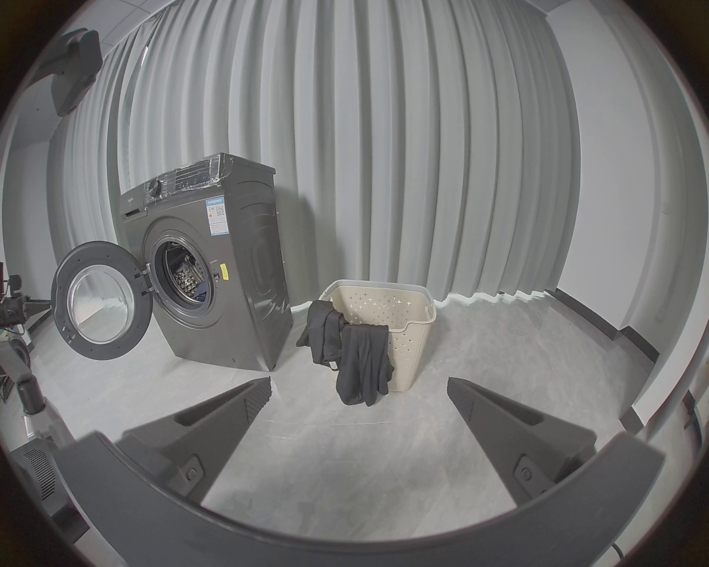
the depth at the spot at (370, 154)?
I'd say 35.9 inches.
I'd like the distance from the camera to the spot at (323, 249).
About 43.2 inches from the camera.
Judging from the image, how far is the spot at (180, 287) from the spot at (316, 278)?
That's roughly 28.8 inches.
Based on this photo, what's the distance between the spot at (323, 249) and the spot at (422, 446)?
About 40.5 inches apart.
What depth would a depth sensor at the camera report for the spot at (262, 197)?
Roughly 26.8 inches.
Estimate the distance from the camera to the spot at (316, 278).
Looks like 45.4 inches.
